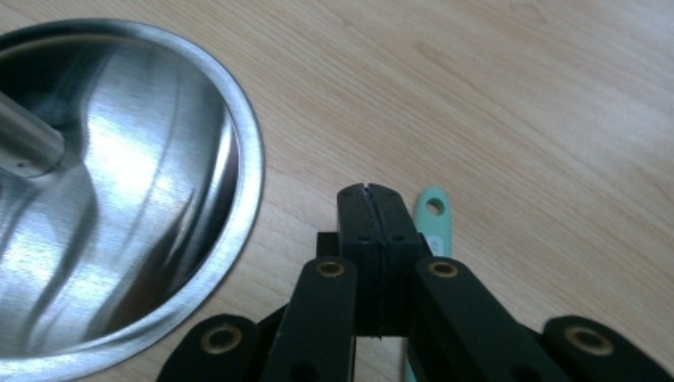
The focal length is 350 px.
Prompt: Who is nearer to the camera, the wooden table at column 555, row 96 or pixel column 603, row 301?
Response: Pixel column 603, row 301

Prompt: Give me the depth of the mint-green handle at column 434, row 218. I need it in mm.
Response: ~137 mm

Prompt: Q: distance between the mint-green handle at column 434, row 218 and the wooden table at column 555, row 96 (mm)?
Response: ~94 mm

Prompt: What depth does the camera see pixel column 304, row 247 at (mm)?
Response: ~133 mm

